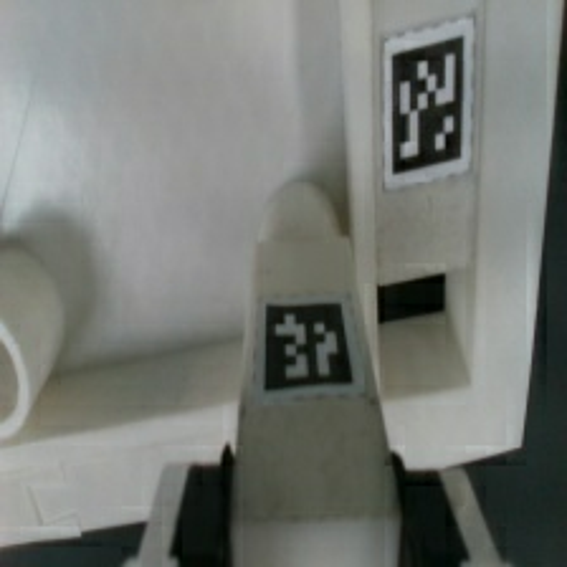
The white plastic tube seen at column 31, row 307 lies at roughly 15.1 cm from the camera.
